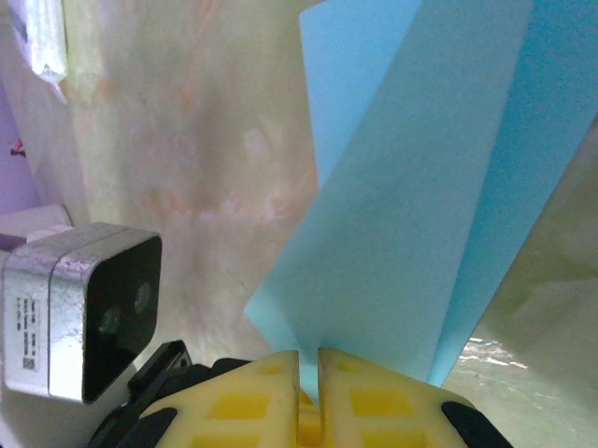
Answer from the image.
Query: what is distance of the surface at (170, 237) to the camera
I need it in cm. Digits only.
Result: 22.9
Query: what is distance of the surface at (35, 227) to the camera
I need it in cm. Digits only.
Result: 42.2
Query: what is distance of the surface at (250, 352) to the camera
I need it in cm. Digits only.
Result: 18.9
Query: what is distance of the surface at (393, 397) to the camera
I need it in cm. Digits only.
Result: 6.9
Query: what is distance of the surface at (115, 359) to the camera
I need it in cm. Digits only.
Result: 10.7
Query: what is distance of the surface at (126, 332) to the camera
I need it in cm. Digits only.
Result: 11.2
